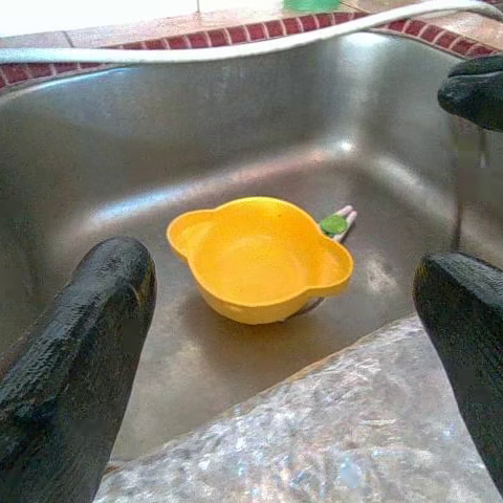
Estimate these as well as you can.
Tell me how far into the scene the yellow bowl sits, measured from the camera. (Unit: inches)
Answer: Estimated at 13.5 inches.
Would you mind estimating how wide the yellow bowl is, in inches?
Answer: 4.3 inches
